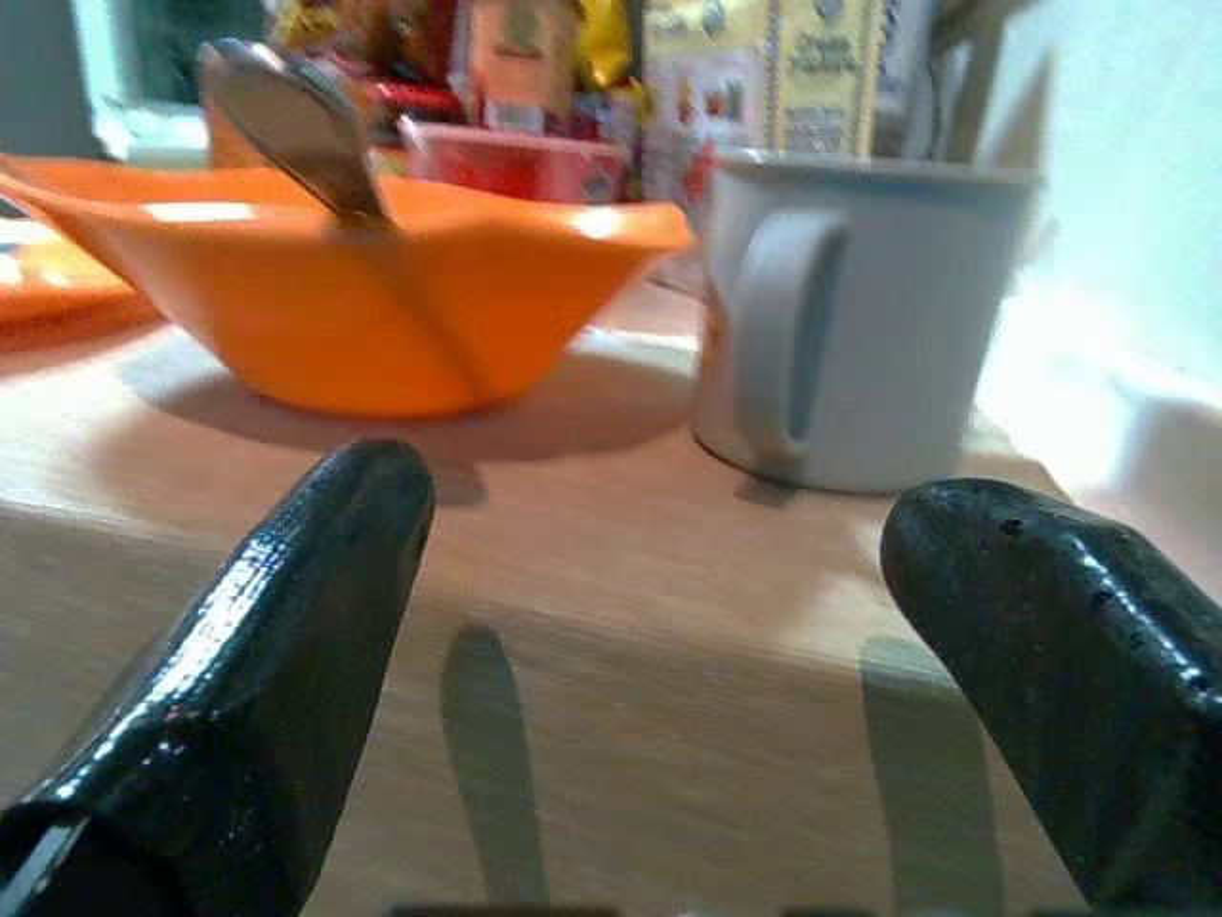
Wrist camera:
> The spoon length (cm)? Tell me briefly.
Looks like 3.4 cm.
> Find the depth of the orange bowl. Answer in cm. Tell me briefly.
Estimated at 15.4 cm.
> Which one is farther, camera-wise: the spoon or the apparently empty grey mug? Answer in a sentence.
The farther one is the apparently empty grey mug.
